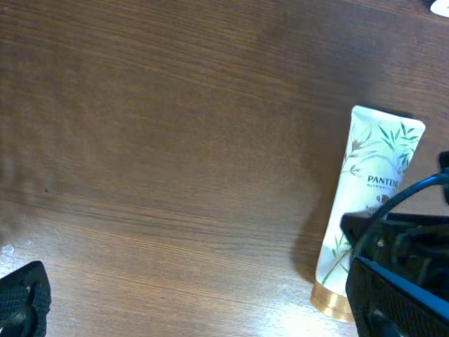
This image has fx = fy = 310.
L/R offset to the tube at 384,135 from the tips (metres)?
About 0.181 m right.
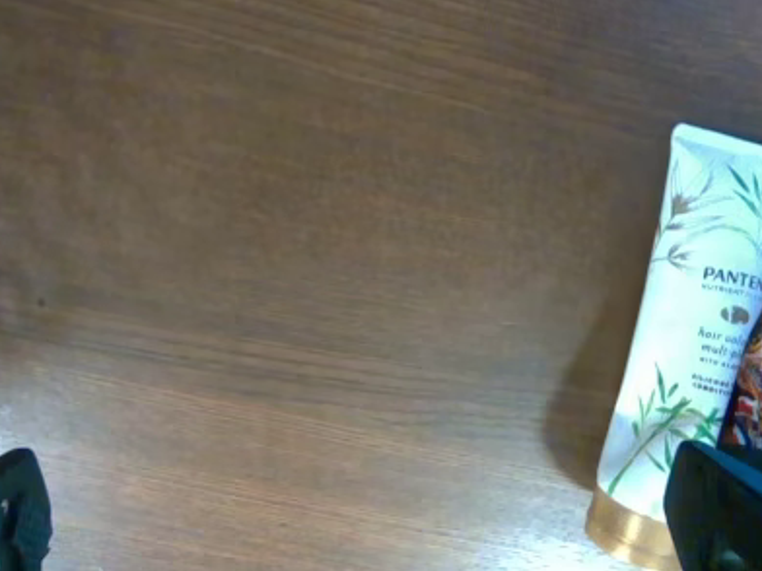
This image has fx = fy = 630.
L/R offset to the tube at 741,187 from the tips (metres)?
About 0.180 m right.
